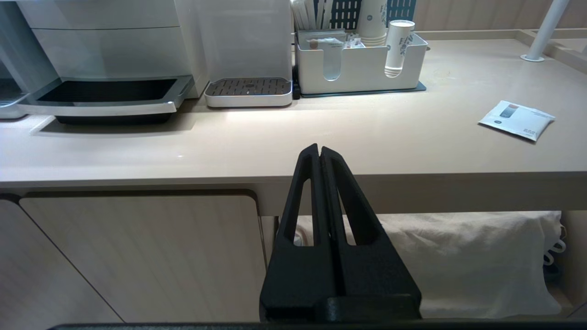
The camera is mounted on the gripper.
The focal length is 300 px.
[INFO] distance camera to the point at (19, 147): 0.549 meters
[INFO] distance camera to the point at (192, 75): 0.639 meters
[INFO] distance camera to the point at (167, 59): 0.616 meters
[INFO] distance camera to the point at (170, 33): 0.582 meters
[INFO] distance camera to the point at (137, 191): 0.494 meters
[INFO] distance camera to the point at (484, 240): 0.768 meters
